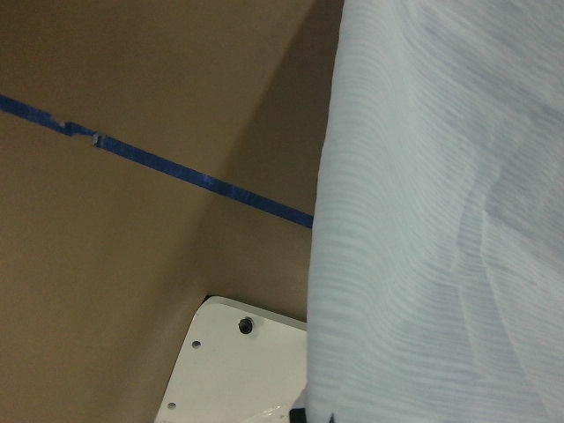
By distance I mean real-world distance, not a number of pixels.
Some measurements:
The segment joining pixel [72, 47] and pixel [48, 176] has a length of 9.2 cm.
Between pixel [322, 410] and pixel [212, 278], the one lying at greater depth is pixel [212, 278].
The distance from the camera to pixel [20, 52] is 27.4 cm.
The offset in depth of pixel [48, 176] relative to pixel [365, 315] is 10.2 cm.
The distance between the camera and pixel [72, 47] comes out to 27.5 cm.
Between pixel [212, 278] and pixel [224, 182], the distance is 7.7 cm.
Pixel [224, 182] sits 30.5 cm from the camera.
